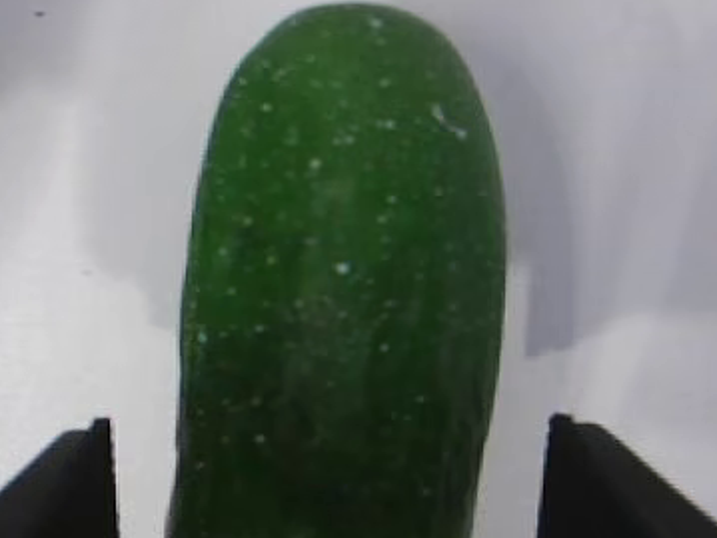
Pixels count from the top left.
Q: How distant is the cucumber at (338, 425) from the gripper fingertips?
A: 1.0 centimeters
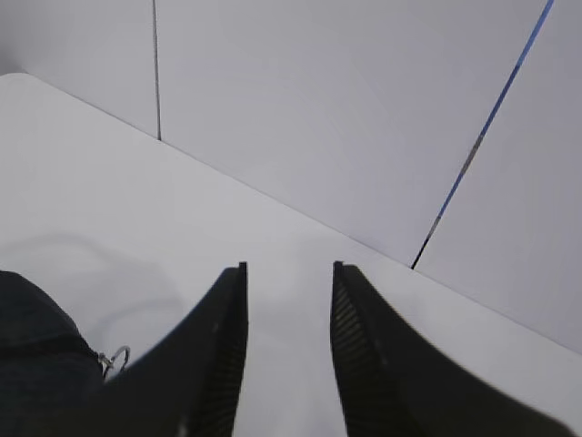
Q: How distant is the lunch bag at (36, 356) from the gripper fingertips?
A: 17.2 centimeters
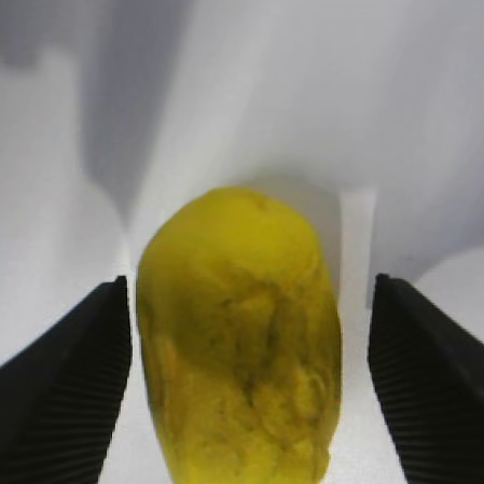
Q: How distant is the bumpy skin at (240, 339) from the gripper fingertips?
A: 1.5 centimeters
